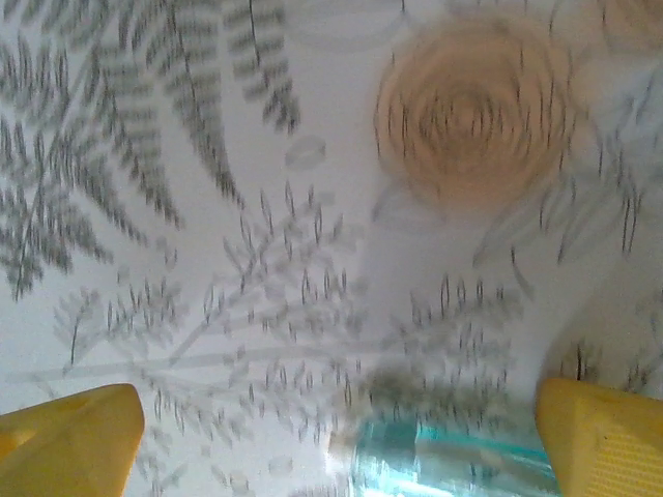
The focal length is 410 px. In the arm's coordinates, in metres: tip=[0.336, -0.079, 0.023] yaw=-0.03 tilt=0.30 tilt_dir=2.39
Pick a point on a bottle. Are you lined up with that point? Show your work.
Bottle: pixel (392, 458)
Spot straight below the gripper: (349, 375)
Gap right in the image ≈ 0.012 m
Gap up in the image ≈ -0.024 m
Image right, in the arm's axes = (cos(yaw), sin(yaw)) = (cos(-0.03), sin(-0.03)) = (1.000, -0.030)
Image up, in the arm's axes = (-sin(yaw), cos(yaw)) = (0.030, 1.000)
Move = gap right × image right + gap up × image up = 0.012 × (1.000, -0.030) + (-0.024) × (0.030, 1.000) = (0.011, -0.024) m
Target = tip + move = (0.336, -0.079) + (0.011, -0.024) = (0.347, -0.103) m
Distance to move = √(0.011² + (-0.024)²) = 0.026 m
Lined up (within 0.02 m)? 0.026 ≥ 0.02, so no
